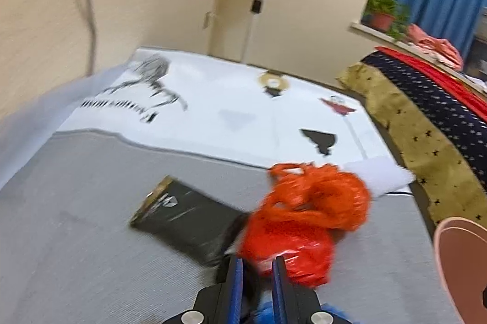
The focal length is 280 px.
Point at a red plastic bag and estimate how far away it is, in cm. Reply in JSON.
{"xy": [307, 245], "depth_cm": 21.2}
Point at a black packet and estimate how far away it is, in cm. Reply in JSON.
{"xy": [197, 224], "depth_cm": 22.5}
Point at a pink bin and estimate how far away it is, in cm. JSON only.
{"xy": [472, 258], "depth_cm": 36.5}
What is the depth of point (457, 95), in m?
0.56
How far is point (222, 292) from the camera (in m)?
0.09
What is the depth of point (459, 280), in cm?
38.8
